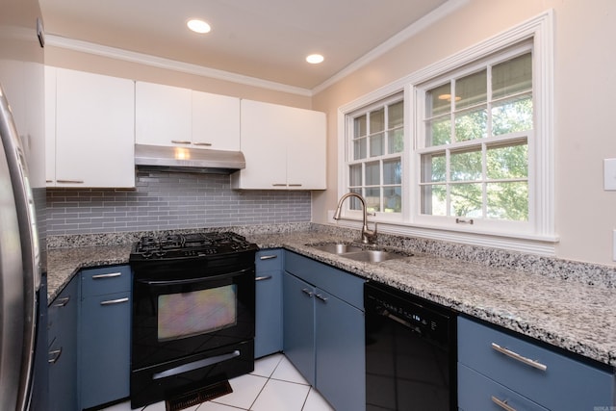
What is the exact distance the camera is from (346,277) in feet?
5.26

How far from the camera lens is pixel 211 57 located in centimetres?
248

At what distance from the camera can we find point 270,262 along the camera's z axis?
2.31 meters

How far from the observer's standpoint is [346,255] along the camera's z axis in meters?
2.15

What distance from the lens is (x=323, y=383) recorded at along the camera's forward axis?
184cm

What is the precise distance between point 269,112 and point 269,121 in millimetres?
88

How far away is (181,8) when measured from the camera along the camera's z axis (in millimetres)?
1819

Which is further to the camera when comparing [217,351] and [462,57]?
[217,351]

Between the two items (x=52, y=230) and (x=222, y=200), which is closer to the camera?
(x=52, y=230)

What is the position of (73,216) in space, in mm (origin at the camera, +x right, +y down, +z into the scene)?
(-1772, 80, 2238)

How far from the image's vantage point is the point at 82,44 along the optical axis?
7.34ft

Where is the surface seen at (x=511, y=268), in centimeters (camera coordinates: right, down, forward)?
(102, 31, 149)

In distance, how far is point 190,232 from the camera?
2645 mm

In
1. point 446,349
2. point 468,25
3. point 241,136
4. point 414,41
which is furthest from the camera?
point 241,136

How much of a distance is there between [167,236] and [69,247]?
2.17 ft

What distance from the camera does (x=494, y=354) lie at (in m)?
0.96

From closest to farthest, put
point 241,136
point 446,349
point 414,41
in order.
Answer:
point 446,349 → point 414,41 → point 241,136

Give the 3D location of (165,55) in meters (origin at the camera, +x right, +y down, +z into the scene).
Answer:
(-1.19, -1.25, 2.46)

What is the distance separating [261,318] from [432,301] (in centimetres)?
150

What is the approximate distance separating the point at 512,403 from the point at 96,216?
8.95 ft

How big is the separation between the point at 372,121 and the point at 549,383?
2.13 metres

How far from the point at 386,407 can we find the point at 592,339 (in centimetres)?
92

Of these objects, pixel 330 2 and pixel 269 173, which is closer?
pixel 330 2
